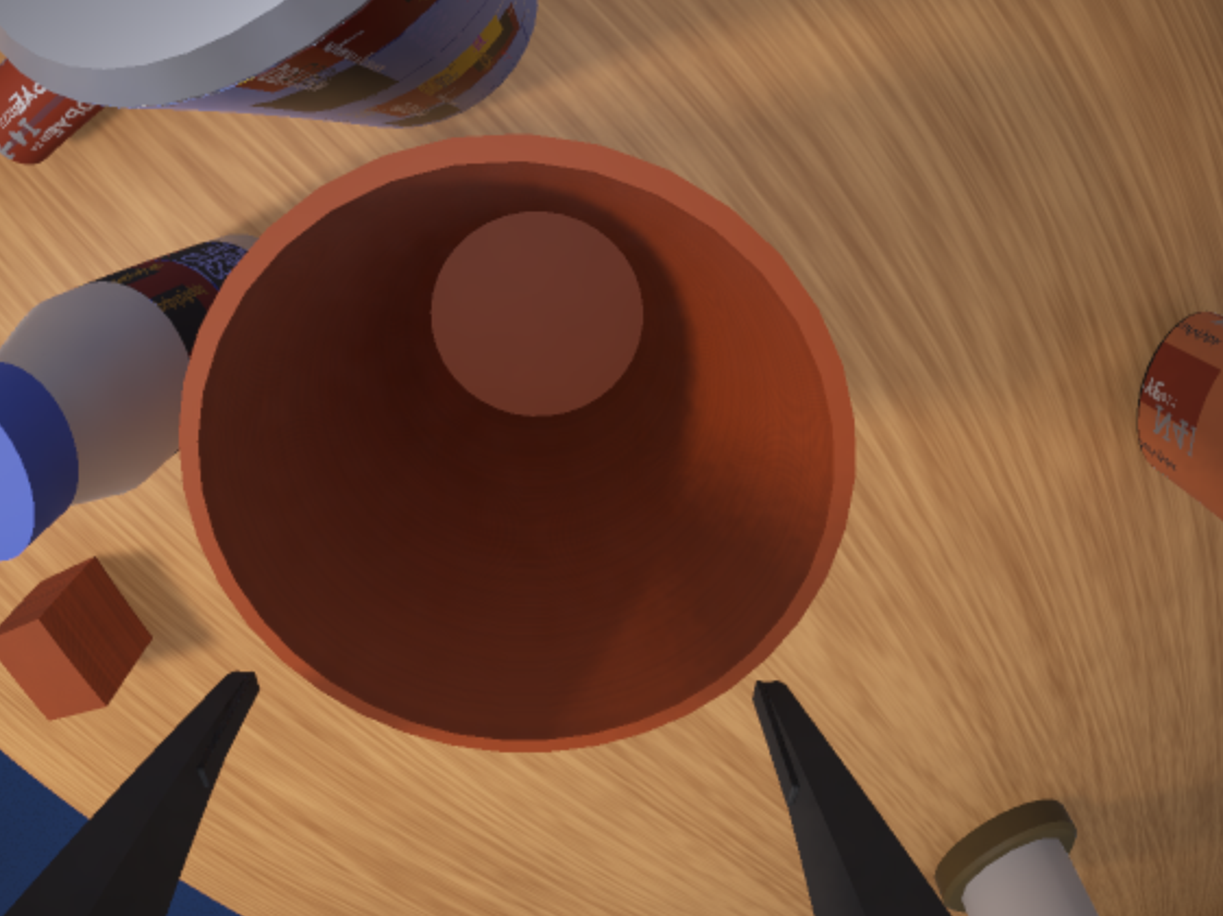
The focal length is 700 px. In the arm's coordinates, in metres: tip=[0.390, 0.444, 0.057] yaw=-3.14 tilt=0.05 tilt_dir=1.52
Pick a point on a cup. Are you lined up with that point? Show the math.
Cup: at (517, 443)
Spot straight below the gripper: (504, 642)
Offset right in the picture ≈ 0.000 m
Offset up in the picture ≈ 0.011 m
Picture right, in the arm's axes = (cos(yaw), sin(yaw)) = (cos(-3.14), sin(-3.14)) = (-1.000, -0.002)
Picture up, in the arm's axes = (-sin(yaw), cos(yaw)) = (0.002, -1.000)
Move = offset right · picture right + offset up · picture up = 0.000 · (-1.000, -0.002) + 0.011 · (0.002, -1.000) = (0.000, -0.011) m
Goal = tip + move = (0.390, 0.444) + (0.000, -0.011) = (0.390, 0.433) m
Distance to move = √(0.000² + (-0.011)²) = 0.011 m
Lined up (within 0.02 m)? 0.011 < 0.02, so yes
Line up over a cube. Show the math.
Cube: at (70, 642)
Spot straight below the gripper: (504, 642)
Offset right in the picture ≈ -0.159 m
Offset up in the picture ≈ -0.055 m
Picture right, in the arm's axes = (cos(yaw), sin(yaw)) = (cos(-3.14), sin(-3.14)) = (-1.000, -0.002)
Picture up, in the arm's axes = (-sin(yaw), cos(yaw)) = (0.002, -1.000)
Move = offset right · picture right + offset up · picture up = -0.159 · (-1.000, -0.002) + (-0.055) · (0.002, -1.000) = (0.159, 0.055) m
Goal = tip + move = (0.390, 0.444) + (0.159, 0.055) = (0.549, 0.499) m
Distance to move = √(0.159² + 0.055²) = 0.168 m
Lined up before moving (within 0.02 m)? 0.168 ≥ 0.02, so no
